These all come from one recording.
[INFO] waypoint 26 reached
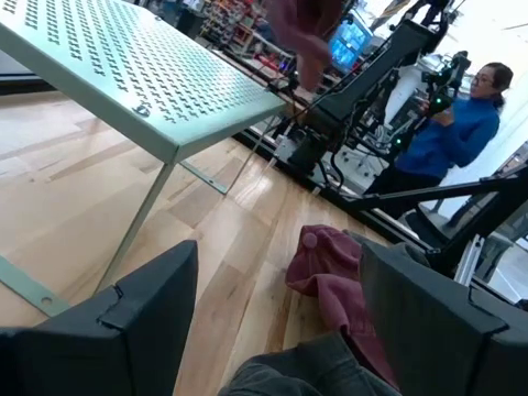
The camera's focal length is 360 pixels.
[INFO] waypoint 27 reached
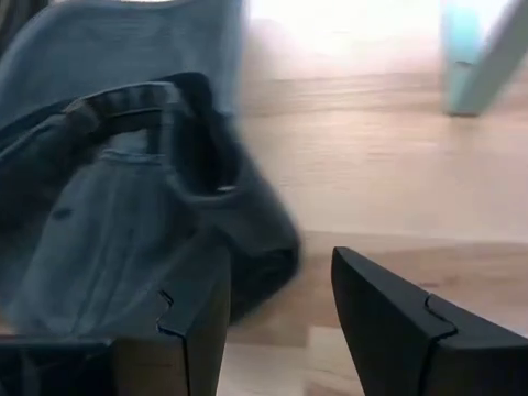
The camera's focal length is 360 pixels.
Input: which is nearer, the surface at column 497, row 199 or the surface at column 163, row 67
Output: The surface at column 497, row 199
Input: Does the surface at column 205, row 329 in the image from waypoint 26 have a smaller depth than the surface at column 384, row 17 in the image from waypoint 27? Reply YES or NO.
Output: NO
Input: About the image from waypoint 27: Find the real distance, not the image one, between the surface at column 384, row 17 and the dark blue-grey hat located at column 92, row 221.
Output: About 20 cm
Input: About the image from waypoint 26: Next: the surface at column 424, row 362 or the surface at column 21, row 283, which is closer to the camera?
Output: The surface at column 424, row 362
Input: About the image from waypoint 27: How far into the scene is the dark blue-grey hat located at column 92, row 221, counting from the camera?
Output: About 19 cm
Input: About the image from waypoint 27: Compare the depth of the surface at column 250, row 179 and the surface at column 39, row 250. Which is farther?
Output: The surface at column 39, row 250
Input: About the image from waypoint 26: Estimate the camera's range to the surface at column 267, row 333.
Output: About 32 cm
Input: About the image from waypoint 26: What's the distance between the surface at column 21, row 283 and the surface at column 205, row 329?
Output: About 14 cm
